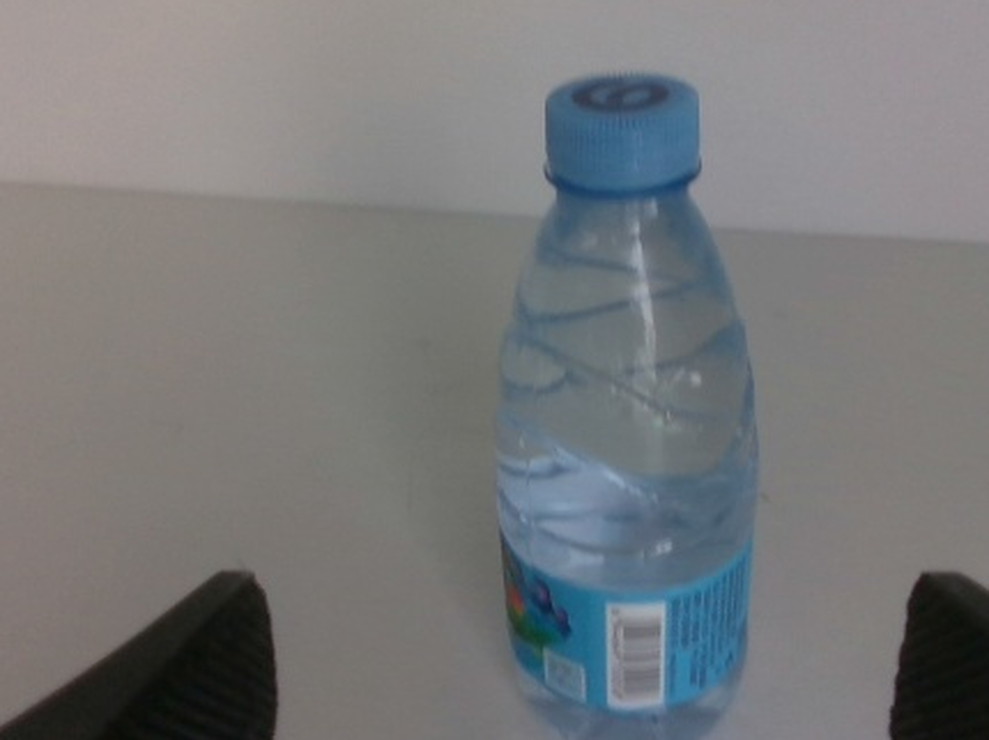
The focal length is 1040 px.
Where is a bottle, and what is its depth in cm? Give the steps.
Position in the image: (629, 442)
Edge pixels: (497, 415), (753, 415)
Apparent span = 753 − 497 = 256 px
True span ≈ 6.0 cm
Distance from the camera = focal length × true span / apparent span = 1040 × 6.0 / 256 = 24.4 cm
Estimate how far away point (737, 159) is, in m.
0.526
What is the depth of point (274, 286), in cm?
52.9
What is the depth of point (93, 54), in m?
0.565
